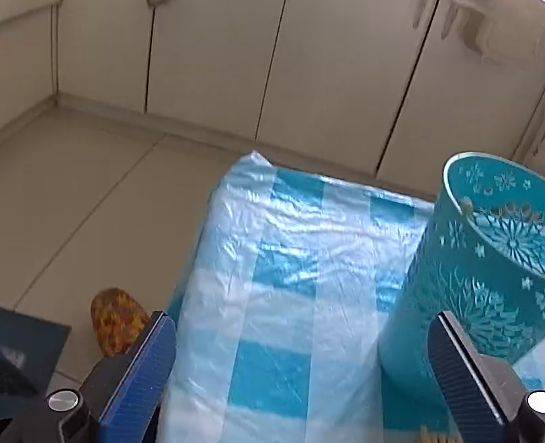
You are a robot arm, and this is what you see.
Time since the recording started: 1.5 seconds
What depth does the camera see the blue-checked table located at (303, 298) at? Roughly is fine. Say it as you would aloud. Thirty-four centimetres.
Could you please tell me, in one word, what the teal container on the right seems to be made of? Plastic
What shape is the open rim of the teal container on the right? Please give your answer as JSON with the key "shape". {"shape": "round"}
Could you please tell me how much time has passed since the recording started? The recording started 1.5 seconds ago.
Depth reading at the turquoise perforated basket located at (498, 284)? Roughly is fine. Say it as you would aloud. Nineteen centimetres.
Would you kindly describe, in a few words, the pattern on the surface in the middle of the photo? Blue and white checks
